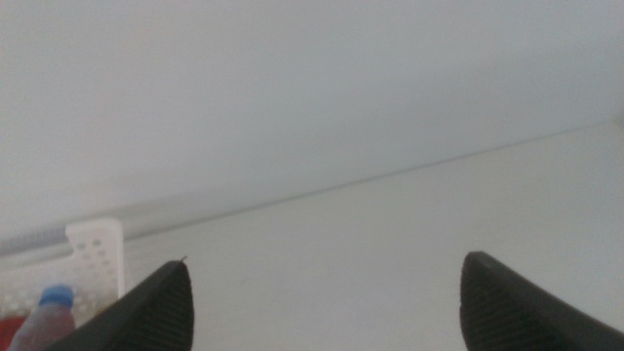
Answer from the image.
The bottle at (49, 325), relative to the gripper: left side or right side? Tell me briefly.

Left, judging by the image.

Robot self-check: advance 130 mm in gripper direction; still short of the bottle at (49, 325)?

Yes.

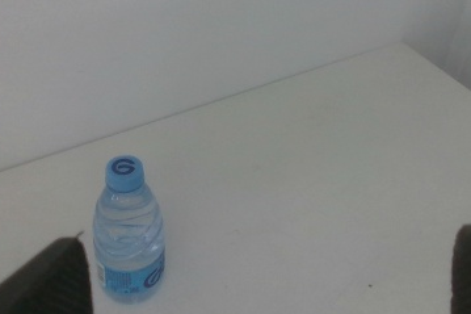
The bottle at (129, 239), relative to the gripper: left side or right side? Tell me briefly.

Left, judging by the image.

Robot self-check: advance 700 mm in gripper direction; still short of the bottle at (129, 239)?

No.

